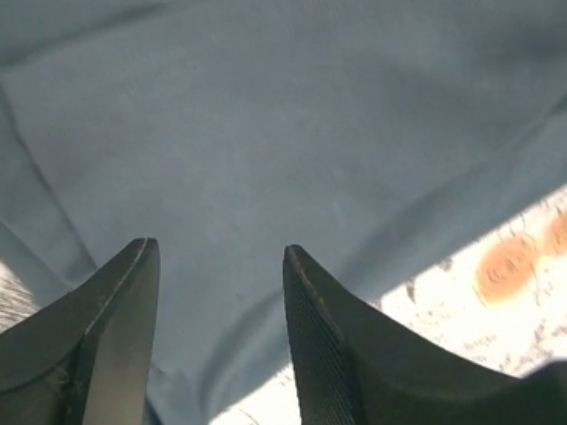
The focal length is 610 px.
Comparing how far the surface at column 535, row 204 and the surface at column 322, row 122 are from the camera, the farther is the surface at column 535, row 204.
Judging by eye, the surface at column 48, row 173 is 7.4 inches from the camera.
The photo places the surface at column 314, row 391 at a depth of 3.8 inches.
